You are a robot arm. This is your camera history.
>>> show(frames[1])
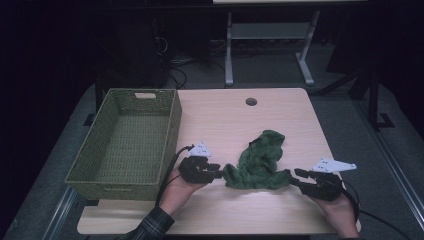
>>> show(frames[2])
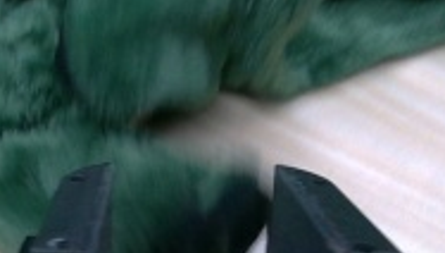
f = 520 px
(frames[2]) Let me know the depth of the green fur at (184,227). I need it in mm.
100 millimetres
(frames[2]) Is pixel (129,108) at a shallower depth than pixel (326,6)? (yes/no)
yes
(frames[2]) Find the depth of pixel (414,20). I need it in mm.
219 millimetres
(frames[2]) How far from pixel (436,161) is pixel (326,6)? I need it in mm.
72 millimetres
